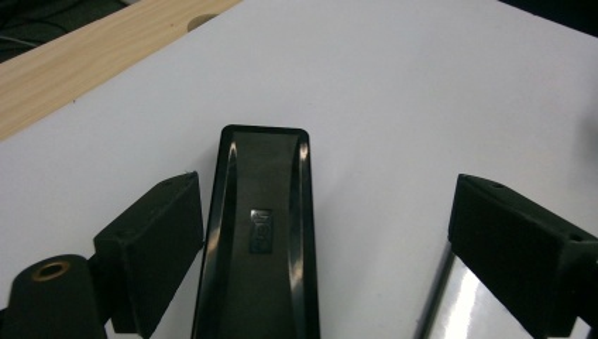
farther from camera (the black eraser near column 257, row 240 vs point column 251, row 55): point column 251, row 55
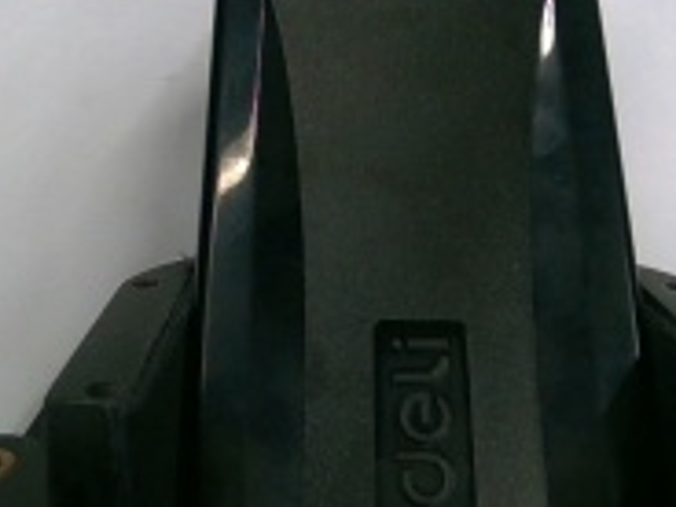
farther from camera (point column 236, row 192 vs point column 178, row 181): point column 178, row 181
